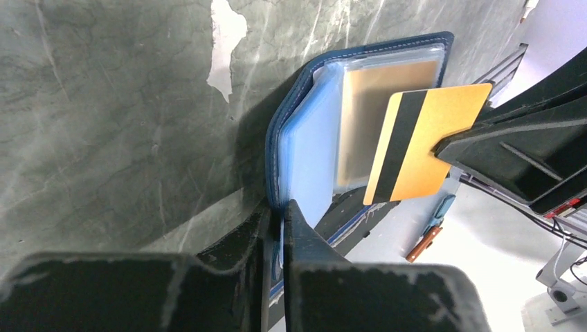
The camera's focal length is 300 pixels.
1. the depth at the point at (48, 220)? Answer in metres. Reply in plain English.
0.095m or so.
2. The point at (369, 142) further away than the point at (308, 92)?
Yes.
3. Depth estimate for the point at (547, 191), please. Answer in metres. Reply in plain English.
Close to 0.181m.
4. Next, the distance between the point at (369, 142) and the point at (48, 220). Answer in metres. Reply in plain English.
About 0.156m, straight-line.
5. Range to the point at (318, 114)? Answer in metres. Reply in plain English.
0.138m.
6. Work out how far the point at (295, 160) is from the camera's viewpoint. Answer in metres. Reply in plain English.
The point at (295, 160) sits about 0.132m away.
